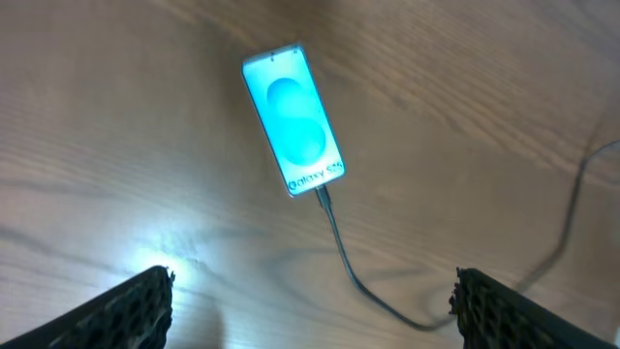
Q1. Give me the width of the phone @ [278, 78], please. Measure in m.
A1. 0.066 meters

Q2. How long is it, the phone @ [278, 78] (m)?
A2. 0.147 meters

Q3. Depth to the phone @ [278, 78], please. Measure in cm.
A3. 32.1 centimeters

